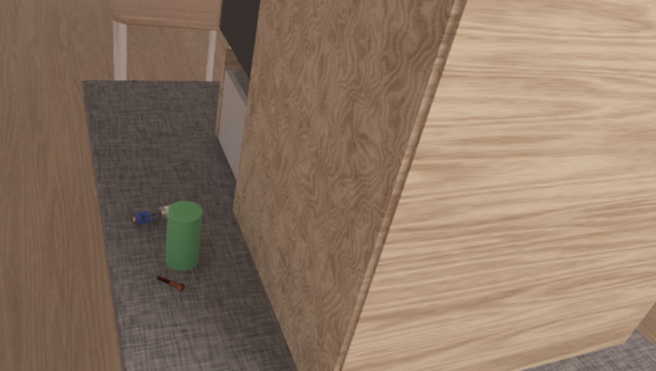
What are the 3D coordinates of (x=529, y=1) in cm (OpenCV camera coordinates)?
(10.9, -10.0, 31.0)

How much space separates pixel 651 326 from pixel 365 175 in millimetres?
1827

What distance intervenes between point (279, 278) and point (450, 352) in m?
0.180

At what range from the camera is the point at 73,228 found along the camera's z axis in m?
1.684

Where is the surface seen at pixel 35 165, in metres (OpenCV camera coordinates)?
(-0.964, -0.065, 1.883)

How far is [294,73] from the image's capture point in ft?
1.657

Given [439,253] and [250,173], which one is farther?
[250,173]

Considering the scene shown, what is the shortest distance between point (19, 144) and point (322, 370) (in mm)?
1826

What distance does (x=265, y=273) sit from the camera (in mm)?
620

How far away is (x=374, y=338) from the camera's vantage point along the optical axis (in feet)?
1.499

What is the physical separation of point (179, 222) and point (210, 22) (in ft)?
5.046

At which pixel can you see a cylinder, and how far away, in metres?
[183,235], 0.593 metres

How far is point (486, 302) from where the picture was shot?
490mm

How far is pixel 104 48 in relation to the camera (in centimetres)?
268.1

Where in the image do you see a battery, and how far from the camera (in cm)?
(151,216), 66.7 cm

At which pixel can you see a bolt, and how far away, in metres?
(172, 283), 0.598 metres

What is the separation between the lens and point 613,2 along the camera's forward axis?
0.334 metres

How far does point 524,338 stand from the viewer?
56.1 cm

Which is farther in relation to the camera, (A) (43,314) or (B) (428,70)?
(A) (43,314)

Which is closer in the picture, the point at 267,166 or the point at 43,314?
the point at 267,166
